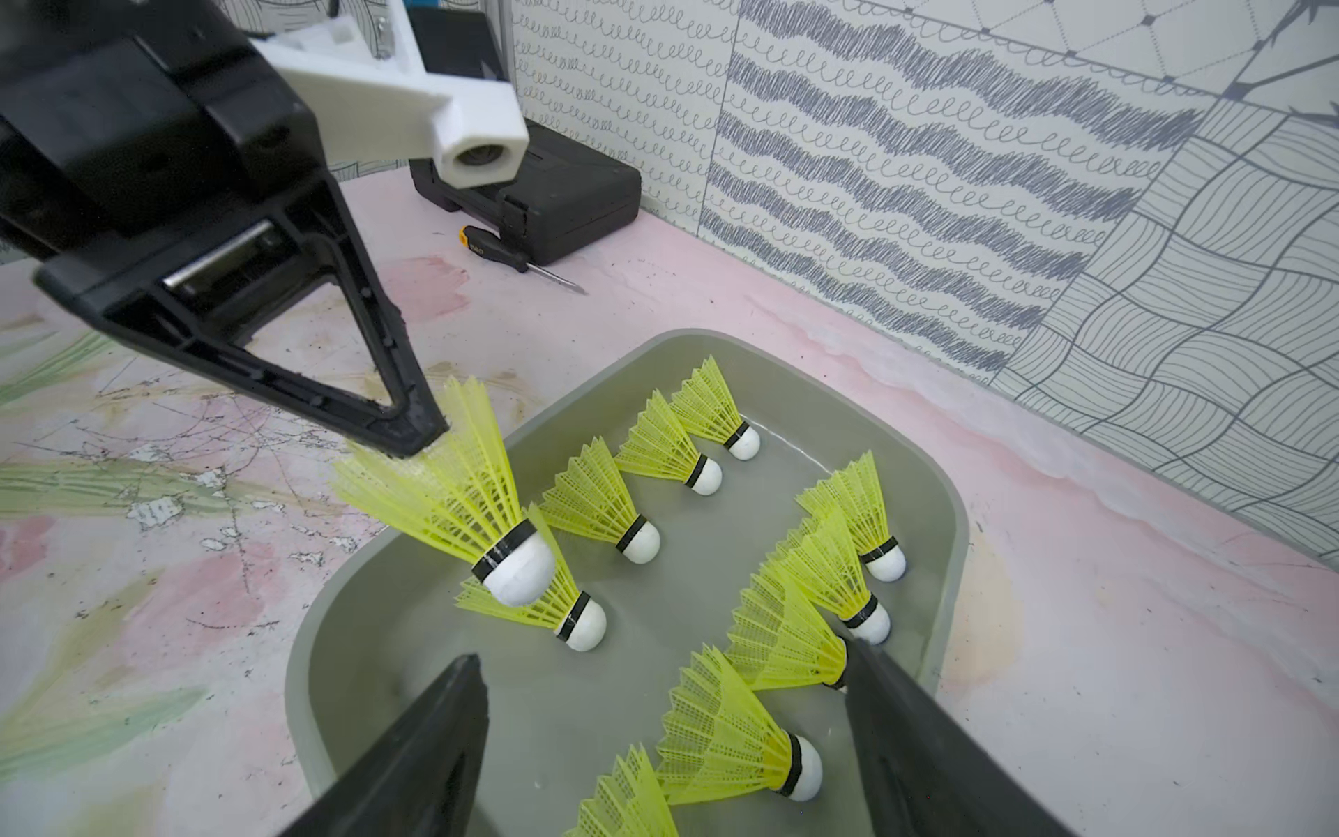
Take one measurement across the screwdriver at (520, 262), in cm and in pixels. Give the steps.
Physical span: about 13.0 cm
Edges: (460, 230), (565, 287)
Span in the image = sqrt((565 - 460)^2 + (287 - 230)^2) = 119 px
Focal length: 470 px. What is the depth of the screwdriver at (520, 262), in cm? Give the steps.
Depth = focal length * physical span / span in the image = 470 * 13.0 / 119 = 51.3 cm
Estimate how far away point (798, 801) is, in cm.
23.0
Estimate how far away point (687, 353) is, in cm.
39.8
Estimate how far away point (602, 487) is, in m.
0.298
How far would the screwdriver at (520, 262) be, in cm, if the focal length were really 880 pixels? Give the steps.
Depth = focal length * physical span / span in the image = 880 * 13.0 / 119 = 96.1 cm
